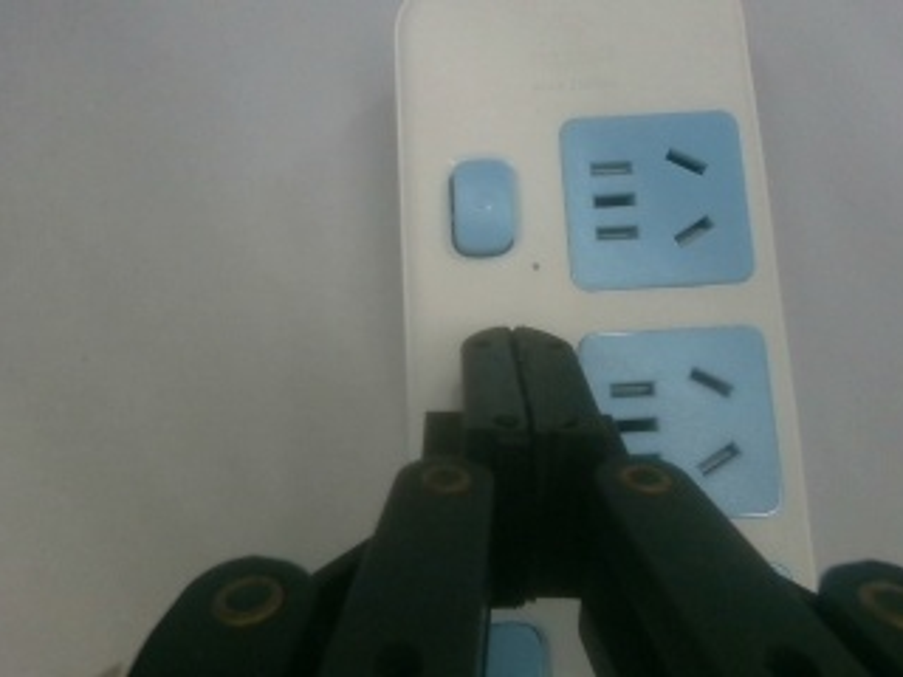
**Width of the blue socket at pixel column 656, row 198 please. Tell me briefly.**
Roughly 3 cm.

